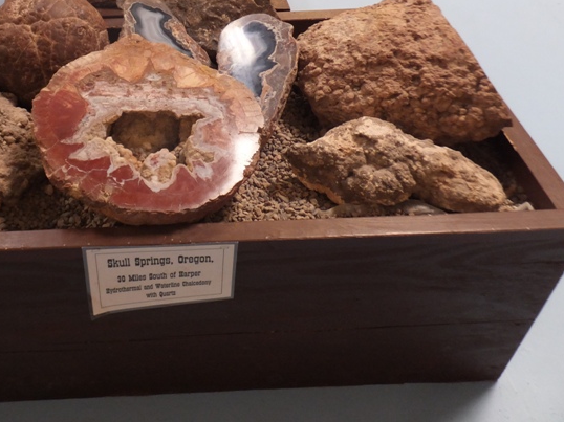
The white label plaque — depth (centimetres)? 84.6
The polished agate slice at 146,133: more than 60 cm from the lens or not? yes
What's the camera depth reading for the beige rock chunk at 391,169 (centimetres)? 90.5
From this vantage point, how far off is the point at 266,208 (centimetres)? 92.8
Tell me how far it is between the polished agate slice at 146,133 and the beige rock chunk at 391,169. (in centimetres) 22.5
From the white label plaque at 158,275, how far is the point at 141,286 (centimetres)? 1.9
